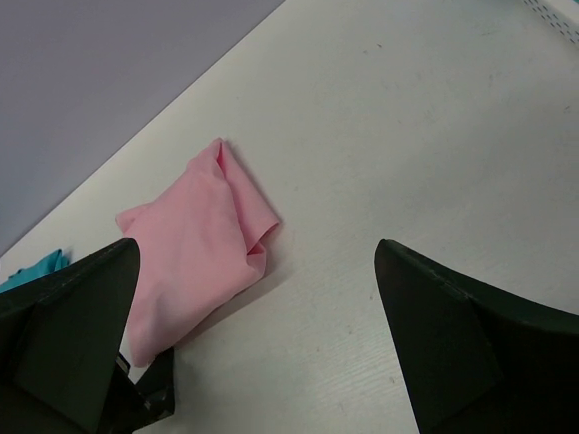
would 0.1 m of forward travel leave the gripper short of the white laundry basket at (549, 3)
yes
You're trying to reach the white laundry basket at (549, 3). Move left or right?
right
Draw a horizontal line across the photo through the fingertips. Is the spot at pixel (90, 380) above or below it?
below
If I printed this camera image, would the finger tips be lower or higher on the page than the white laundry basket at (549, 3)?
lower
